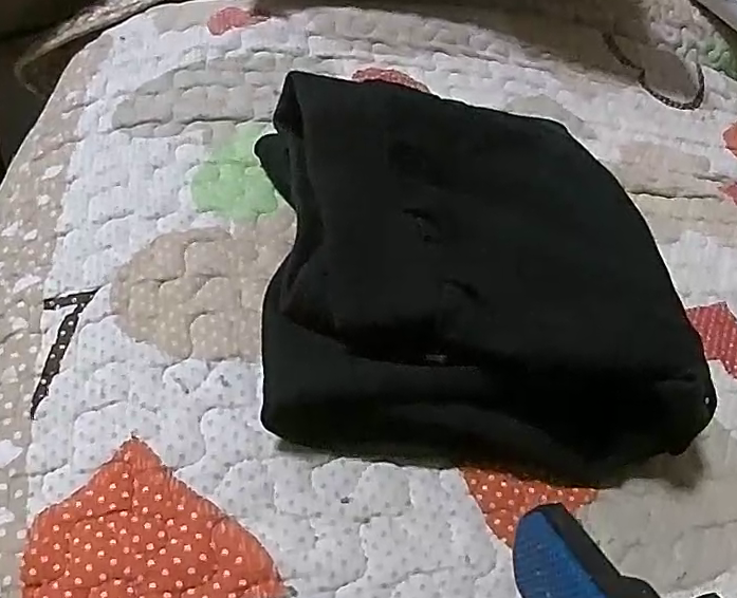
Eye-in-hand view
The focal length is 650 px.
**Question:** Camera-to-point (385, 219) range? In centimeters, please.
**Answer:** 24

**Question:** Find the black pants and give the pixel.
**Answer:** (466, 282)

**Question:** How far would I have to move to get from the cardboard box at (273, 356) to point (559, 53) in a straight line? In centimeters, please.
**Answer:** No cardboard box visible.

